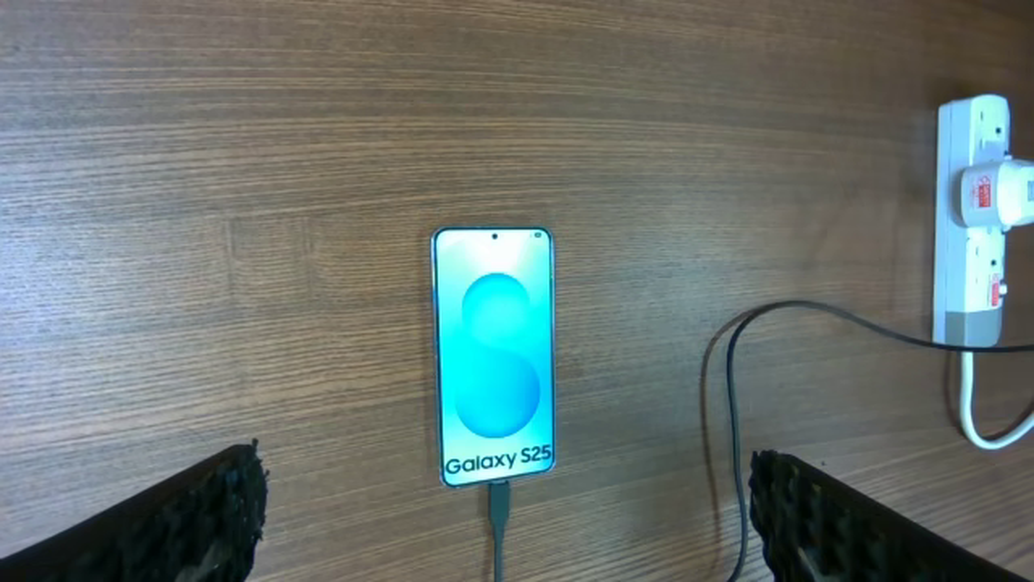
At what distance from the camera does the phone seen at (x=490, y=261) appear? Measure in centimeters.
It's 29 cm away.
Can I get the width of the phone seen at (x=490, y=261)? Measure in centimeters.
Just about 7 cm.
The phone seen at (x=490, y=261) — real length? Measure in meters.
close to 0.14 m
